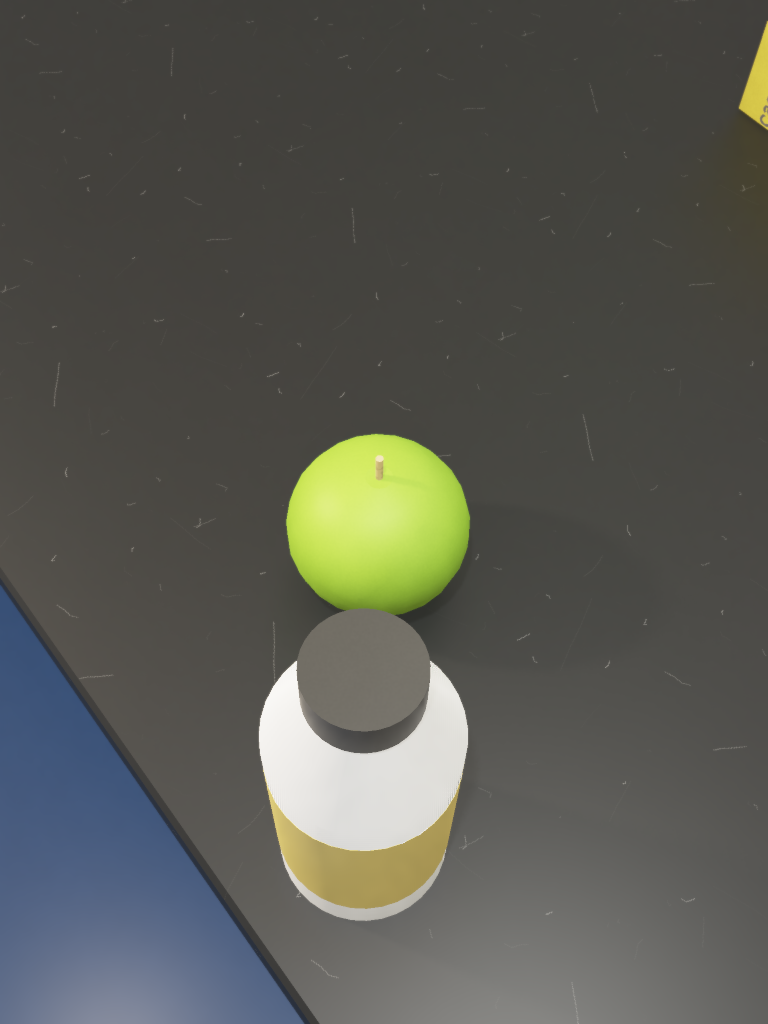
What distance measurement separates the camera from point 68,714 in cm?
114.2

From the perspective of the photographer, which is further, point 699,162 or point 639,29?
point 639,29

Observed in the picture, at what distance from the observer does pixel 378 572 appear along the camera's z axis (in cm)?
35.1

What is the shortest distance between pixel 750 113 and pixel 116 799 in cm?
85.4

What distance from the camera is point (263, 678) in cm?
37.7

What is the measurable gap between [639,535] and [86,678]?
0.672ft

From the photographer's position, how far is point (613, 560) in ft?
1.329

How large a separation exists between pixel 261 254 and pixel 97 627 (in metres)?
0.190

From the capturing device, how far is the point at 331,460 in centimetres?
36.3

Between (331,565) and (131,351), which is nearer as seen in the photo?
(331,565)

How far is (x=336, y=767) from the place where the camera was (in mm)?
255

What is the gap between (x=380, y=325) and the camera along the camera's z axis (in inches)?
18.37

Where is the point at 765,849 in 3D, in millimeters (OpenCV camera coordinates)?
(120, 106, 348)

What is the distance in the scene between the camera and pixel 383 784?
257 mm

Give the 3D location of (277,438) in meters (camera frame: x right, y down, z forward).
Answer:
(-0.042, -0.029, 0.433)

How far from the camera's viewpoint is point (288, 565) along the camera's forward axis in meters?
0.402

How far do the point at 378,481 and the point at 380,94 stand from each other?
280 mm

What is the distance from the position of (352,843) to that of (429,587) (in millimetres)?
110

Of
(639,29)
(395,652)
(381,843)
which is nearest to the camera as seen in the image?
(395,652)

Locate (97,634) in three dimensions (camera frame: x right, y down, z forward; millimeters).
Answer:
(-100, 43, 385)

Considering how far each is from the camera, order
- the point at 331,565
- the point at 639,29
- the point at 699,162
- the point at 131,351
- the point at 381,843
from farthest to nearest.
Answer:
the point at 639,29 → the point at 699,162 → the point at 131,351 → the point at 331,565 → the point at 381,843

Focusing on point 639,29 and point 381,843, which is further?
point 639,29

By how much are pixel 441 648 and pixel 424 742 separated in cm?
12.6
